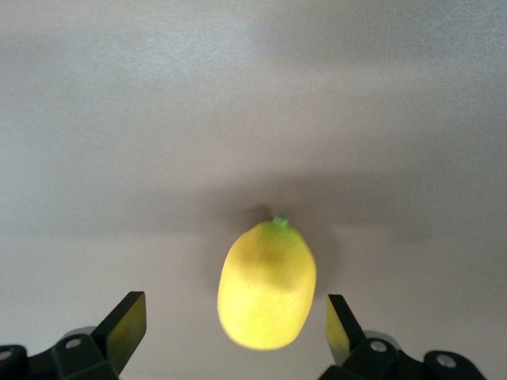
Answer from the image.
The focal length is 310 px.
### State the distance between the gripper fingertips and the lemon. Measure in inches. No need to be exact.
1 in

